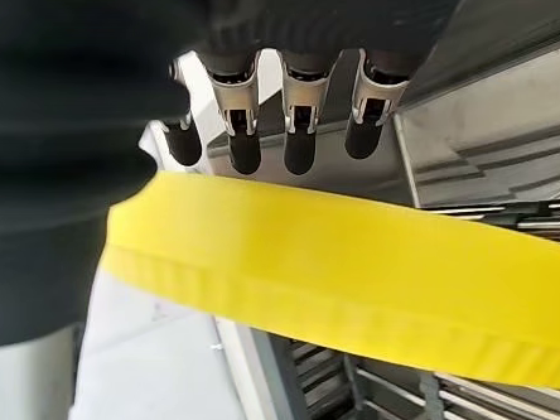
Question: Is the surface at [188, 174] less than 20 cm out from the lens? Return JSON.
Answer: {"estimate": true}

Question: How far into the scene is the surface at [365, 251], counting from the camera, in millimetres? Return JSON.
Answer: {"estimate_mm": 97}

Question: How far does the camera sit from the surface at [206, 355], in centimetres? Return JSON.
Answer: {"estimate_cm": 45.1}

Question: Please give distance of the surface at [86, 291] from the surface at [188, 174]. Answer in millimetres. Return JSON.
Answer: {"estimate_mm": 57}

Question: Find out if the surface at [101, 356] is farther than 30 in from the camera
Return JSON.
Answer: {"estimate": false}

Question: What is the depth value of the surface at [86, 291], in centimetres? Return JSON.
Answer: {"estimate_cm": 6.4}

